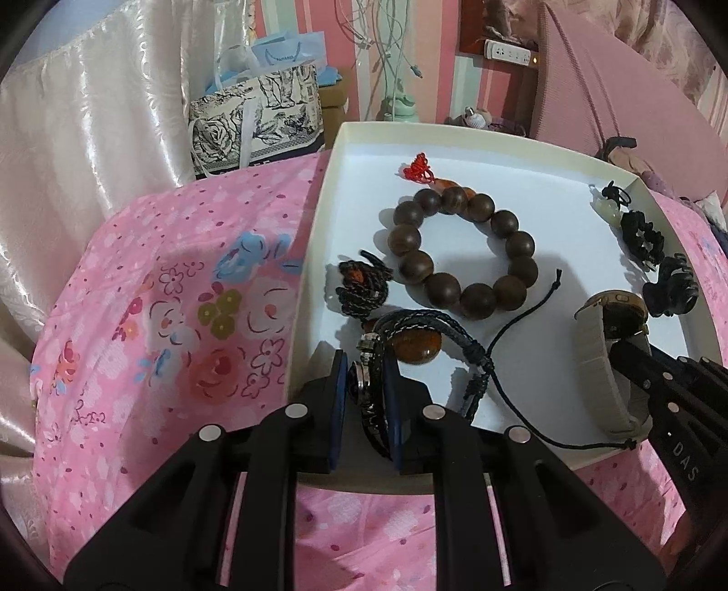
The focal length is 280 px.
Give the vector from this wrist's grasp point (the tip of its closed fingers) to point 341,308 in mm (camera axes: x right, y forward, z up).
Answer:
(-11, 8, 26)

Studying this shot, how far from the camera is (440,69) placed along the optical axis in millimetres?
616

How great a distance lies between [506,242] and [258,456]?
180 mm

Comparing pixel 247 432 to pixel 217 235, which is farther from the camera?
pixel 217 235

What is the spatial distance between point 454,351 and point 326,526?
0.347ft

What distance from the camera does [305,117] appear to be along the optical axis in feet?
1.298

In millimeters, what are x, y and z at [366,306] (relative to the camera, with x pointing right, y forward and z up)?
(1, 135, -8)

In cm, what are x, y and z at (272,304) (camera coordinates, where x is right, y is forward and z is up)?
(-5.0, 14.8, -0.8)

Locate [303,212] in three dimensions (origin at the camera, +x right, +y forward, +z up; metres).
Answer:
(-0.039, 0.176, 0.050)

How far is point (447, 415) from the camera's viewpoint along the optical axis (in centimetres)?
7.3

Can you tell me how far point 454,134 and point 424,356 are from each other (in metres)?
0.183

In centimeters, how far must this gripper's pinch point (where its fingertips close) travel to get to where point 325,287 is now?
4.6

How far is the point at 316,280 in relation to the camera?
0.450 ft

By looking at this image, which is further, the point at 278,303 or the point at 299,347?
the point at 278,303

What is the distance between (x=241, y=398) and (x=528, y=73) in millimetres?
996

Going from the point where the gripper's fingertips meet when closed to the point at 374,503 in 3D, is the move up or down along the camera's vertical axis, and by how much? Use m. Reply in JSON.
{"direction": "down", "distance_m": 0.059}

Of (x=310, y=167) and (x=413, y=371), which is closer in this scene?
(x=413, y=371)

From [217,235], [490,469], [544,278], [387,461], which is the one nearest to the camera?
[490,469]

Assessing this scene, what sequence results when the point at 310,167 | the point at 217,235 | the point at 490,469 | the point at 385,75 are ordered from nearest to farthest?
the point at 490,469 < the point at 217,235 < the point at 310,167 < the point at 385,75

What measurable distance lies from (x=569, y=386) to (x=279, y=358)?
15.8 centimetres

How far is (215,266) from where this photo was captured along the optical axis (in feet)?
0.477

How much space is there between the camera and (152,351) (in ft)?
0.419

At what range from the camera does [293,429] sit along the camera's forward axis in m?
0.068

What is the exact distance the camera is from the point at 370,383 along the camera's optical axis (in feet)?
0.357

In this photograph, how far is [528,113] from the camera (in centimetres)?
63.7

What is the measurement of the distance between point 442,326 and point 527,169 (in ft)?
0.634

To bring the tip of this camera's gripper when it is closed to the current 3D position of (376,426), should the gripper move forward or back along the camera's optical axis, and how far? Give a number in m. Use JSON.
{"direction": "back", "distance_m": 0.026}
